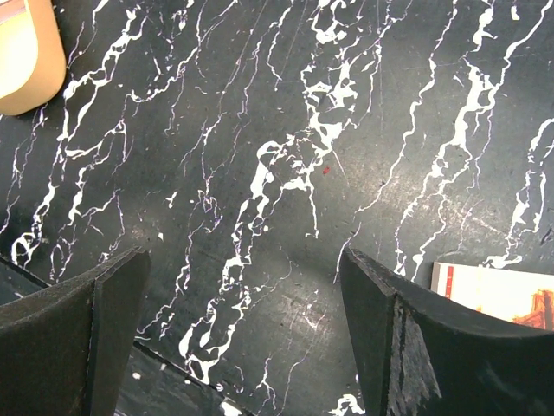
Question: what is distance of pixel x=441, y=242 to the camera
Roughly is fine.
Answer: 29 cm

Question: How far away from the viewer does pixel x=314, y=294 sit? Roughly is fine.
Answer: 31 cm

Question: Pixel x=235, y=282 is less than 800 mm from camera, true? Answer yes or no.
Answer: Yes

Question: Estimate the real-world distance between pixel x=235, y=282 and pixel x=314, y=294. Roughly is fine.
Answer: 7 cm

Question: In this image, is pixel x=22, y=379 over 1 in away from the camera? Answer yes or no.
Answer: Yes

